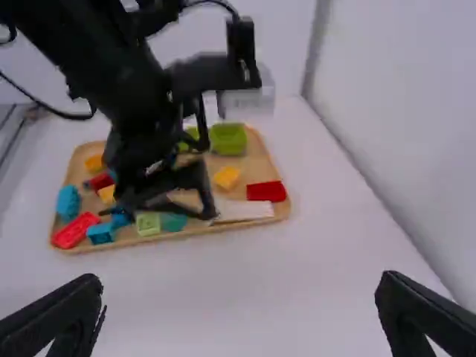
Give the distance from the end effector fingertips to the wooden tray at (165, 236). In metres, please.
0.367m
How far ahead of your fingertips is the red block, counting only the way the gripper faces (metres)?
0.371m
The red block, relative to the gripper: left side or right side?
right
